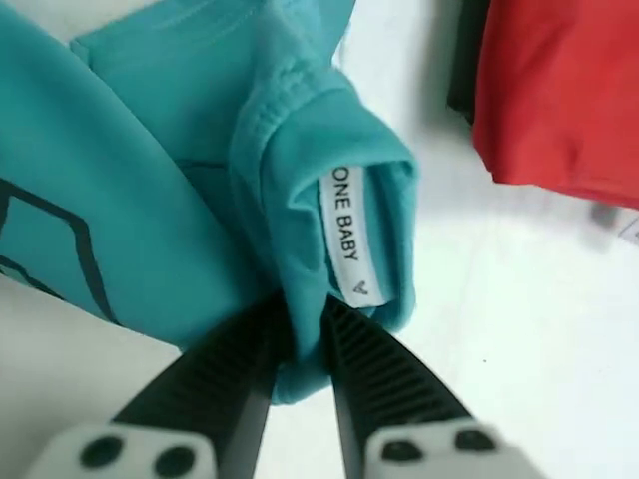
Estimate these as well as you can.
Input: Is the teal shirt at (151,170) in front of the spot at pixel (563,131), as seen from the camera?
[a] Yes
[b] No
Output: a
